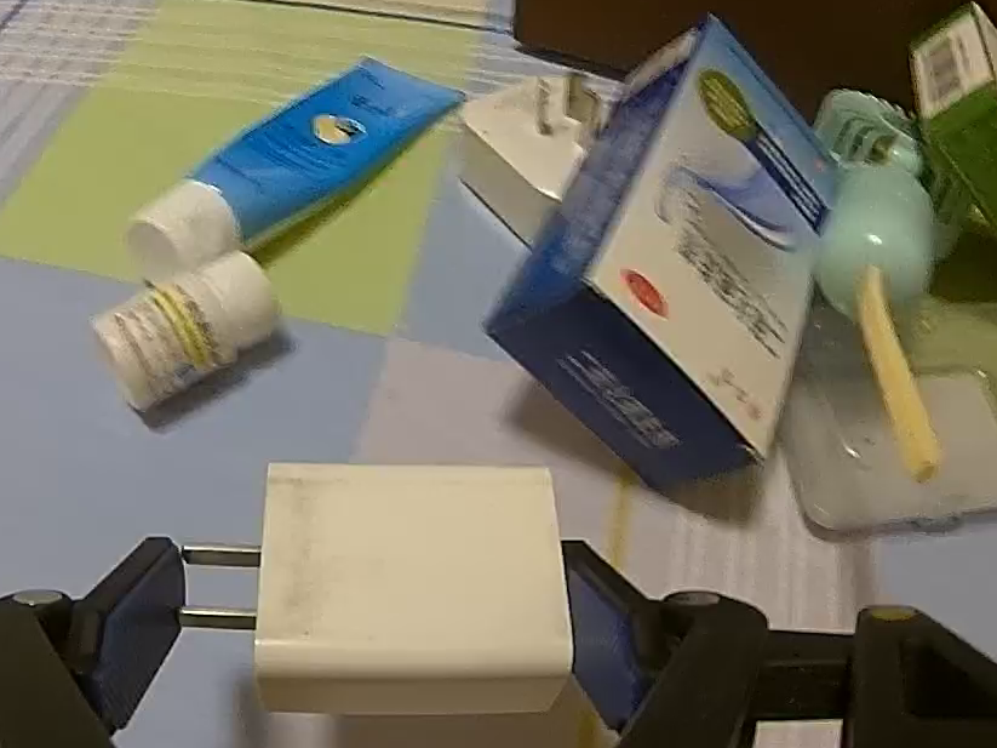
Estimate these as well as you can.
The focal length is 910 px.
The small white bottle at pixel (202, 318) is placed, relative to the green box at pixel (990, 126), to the left in this shot.
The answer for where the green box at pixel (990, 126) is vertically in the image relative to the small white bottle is up.
